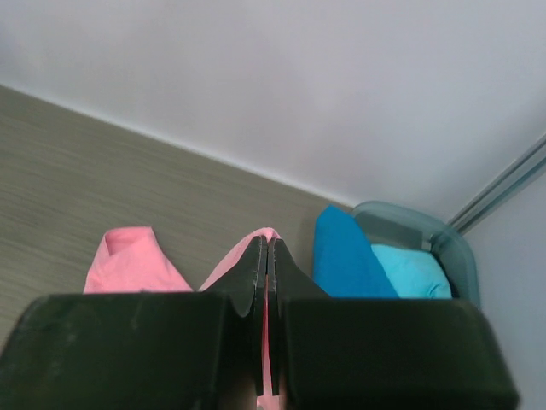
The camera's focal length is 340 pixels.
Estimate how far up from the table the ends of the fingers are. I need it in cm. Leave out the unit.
44.1

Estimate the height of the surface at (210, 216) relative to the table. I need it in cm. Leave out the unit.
0.0

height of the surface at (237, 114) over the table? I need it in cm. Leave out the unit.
13.0

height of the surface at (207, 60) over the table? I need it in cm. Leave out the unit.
22.3

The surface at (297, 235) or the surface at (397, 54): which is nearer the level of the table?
surface at (297, 235)

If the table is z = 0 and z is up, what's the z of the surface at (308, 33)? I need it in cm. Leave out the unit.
32.2

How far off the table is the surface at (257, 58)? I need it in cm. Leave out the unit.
25.6

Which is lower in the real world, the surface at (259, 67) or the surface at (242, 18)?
surface at (259, 67)

